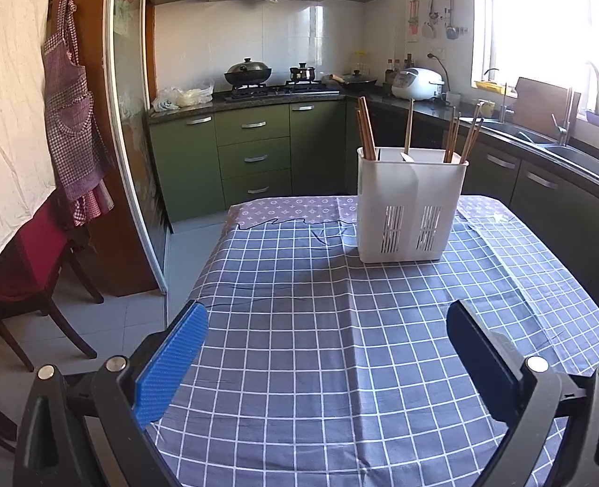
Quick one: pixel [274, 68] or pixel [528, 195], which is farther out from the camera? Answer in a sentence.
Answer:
As for pixel [528, 195] and pixel [274, 68], the farther away is pixel [274, 68].
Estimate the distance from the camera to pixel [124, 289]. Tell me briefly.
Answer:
The photo places pixel [124, 289] at a depth of 134.1 cm.
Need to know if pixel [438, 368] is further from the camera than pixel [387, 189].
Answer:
nope
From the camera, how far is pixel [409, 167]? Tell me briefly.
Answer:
The depth of pixel [409, 167] is 32.3 cm.
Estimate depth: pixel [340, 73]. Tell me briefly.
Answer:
In camera coordinates, pixel [340, 73] has a depth of 212.2 cm.
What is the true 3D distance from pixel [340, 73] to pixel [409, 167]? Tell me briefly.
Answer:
As the crow flies, pixel [340, 73] to pixel [409, 167] is 224.9 cm.
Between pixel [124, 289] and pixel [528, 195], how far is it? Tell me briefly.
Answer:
The distance of pixel [528, 195] from pixel [124, 289] is about 186.0 cm.
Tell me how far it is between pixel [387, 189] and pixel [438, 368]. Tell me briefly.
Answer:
distance from pixel [387, 189] to pixel [438, 368] is roughly 22.1 cm
